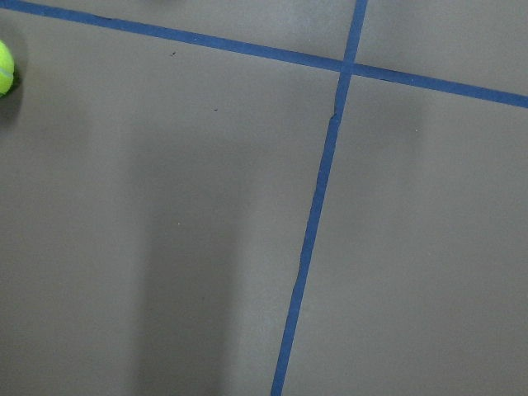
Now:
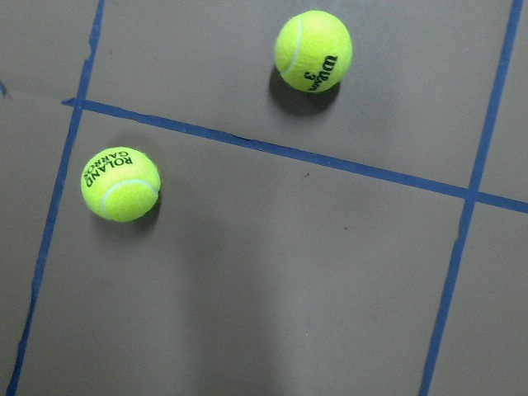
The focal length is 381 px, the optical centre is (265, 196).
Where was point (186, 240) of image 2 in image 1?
[51, 130]
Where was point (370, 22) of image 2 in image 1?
out of view
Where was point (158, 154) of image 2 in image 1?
[18, 40]
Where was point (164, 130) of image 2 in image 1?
[23, 14]
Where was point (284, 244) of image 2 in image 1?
[153, 130]
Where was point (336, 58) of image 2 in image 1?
out of view
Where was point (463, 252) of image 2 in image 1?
[340, 130]
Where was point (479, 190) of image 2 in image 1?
[355, 62]
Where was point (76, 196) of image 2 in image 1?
out of view
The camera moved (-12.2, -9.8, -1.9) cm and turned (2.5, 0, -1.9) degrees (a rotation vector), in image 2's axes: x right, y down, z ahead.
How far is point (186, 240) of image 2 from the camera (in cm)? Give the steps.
Match in image 1: (51, 130)
Lens distortion: small
Without the rotation = (51, 130) rotated by (-2.5, 0, 1.9) degrees = (55, 140)
Shift in x = 55 - 186 = -131 px
Pixels from centre = 55 - 265 = -210 px
Depth = (focal length * move right - pixels from centre * move ahead) / shift = (381 * (-12.2) - (-210) * (-1.9)) / (-131) = (-4648.2 - 399) / (-131) = -5047.2 / (-131) = 38.5 cm
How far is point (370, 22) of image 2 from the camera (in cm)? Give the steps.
Match in image 1: out of view, so can't triangulate
Depth by eye ≈ 37.4 cm
